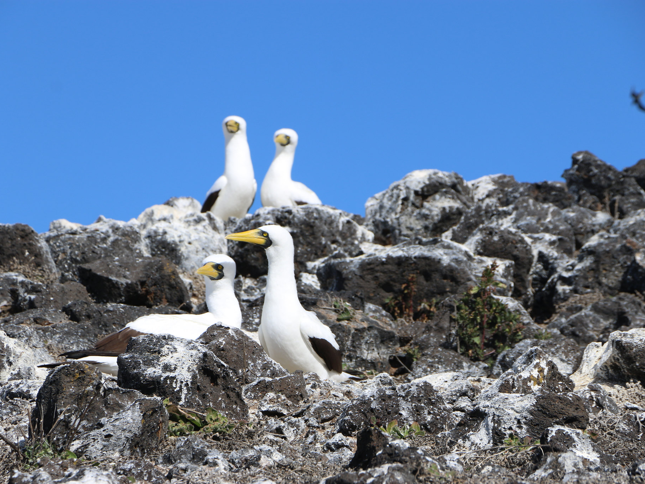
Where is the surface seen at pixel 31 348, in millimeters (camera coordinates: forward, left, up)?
(12786, 2724, -993)

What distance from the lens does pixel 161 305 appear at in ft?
58.5

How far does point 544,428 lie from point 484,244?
13621mm

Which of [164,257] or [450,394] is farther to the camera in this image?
[164,257]

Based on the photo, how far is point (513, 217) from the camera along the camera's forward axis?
26.2 meters

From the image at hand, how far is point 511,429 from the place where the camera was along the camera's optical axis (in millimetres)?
8045

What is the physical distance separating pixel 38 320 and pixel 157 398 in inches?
303

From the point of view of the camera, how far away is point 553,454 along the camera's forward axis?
7.13m

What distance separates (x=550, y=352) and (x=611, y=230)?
10.2m

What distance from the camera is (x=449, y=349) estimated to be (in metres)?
16.0

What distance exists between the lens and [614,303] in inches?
697

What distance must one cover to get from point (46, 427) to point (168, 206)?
84.1 feet

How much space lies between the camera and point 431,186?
26544 millimetres

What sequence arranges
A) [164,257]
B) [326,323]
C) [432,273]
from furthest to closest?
1. [164,257]
2. [432,273]
3. [326,323]

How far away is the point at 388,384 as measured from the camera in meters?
11.6

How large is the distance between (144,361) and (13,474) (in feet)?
8.56

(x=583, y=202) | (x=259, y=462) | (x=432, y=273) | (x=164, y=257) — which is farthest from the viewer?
(x=583, y=202)

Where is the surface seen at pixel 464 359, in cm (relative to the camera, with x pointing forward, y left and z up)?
(1522, -159, -131)

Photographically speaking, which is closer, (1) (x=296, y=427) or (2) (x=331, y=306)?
(1) (x=296, y=427)

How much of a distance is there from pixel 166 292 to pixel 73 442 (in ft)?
34.4

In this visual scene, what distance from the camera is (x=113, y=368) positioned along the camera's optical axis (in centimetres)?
1152

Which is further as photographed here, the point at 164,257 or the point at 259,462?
the point at 164,257

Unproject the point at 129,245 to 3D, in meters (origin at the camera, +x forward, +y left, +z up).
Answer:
(21.63, 3.06, -0.06)
